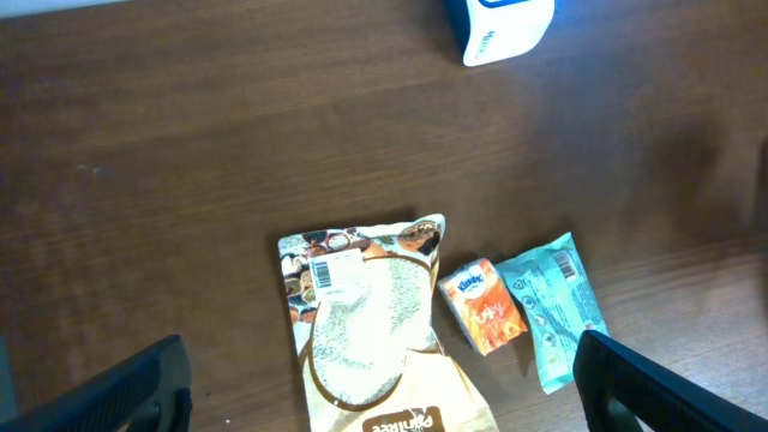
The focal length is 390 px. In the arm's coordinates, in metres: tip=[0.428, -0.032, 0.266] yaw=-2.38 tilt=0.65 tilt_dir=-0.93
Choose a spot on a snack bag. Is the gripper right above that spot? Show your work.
Snack bag: pixel (545, 275)
Going straight down, the gripper lands at: (356, 309)
Gap right in the picture ≈ 0.173 m
Gap up in the picture ≈ 0.032 m
Picture right, in the arm's axes = (cos(yaw), sin(yaw)) = (cos(-2.38), sin(-2.38)) = (-0.724, -0.690)
Picture up, in the arm's axes = (-sin(yaw), cos(yaw)) = (0.690, -0.724)
Move = gap right × picture right + gap up × picture up = 0.173 × (-0.724, -0.690) + 0.032 × (0.690, -0.724) = (-0.103, -0.143) m
New position = tip + move = (0.428, -0.032) + (-0.103, -0.143) = (0.325, -0.175) m
Distance to move = √((-0.103)² + (-0.143)²) = 0.176 m
Lined up (within 0.02 m)? 0.176 ≥ 0.02, so no
